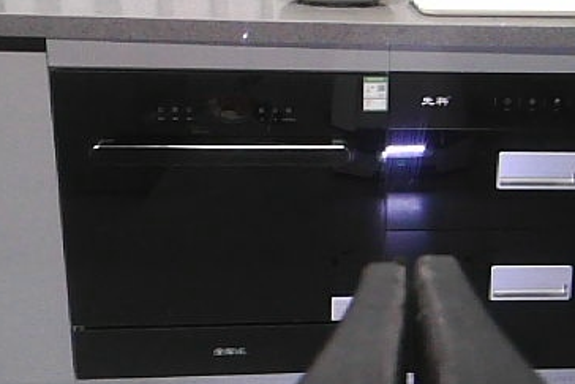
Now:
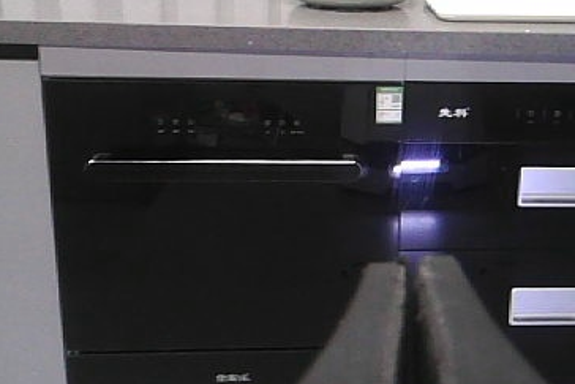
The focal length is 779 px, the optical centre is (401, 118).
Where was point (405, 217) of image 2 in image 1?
[391, 198]
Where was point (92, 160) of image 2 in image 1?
[97, 145]
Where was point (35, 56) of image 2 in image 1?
[43, 48]
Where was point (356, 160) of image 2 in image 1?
[344, 145]
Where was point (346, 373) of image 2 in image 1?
on the gripper
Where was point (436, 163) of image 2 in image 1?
[421, 148]
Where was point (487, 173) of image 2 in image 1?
[467, 157]
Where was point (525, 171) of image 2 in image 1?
[503, 156]
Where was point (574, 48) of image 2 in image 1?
[547, 40]
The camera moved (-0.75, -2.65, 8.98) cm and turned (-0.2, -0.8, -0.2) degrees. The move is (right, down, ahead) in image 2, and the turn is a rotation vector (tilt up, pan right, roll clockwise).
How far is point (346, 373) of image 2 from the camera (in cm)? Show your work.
In image 1: it moves with the camera, so can't triangulate
Depth ~ 8.4 cm
